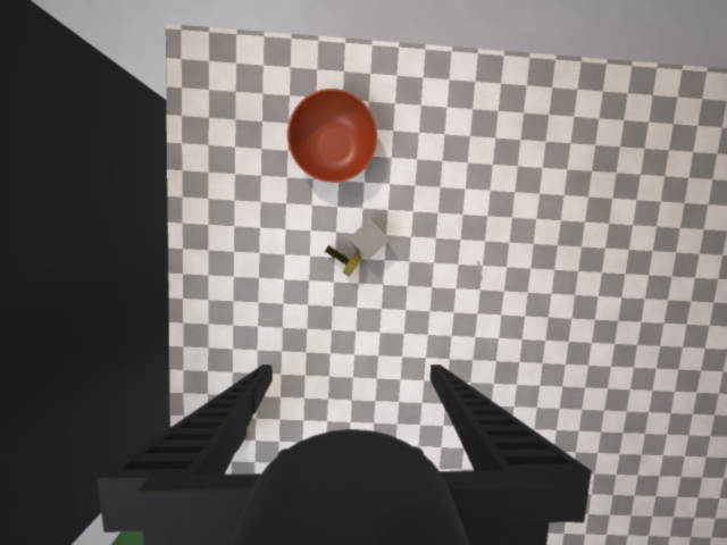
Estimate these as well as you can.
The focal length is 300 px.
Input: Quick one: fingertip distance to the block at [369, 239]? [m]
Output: The gap is 0.31m.
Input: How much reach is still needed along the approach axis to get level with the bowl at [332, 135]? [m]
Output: Around 0.35m to go.
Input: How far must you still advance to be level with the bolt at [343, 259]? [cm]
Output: Around 32cm forward.
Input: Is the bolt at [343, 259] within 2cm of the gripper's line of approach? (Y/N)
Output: N
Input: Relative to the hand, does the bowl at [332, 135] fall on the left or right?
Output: My answer: left.
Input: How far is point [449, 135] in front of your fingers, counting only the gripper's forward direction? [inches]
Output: Estimated 14in.
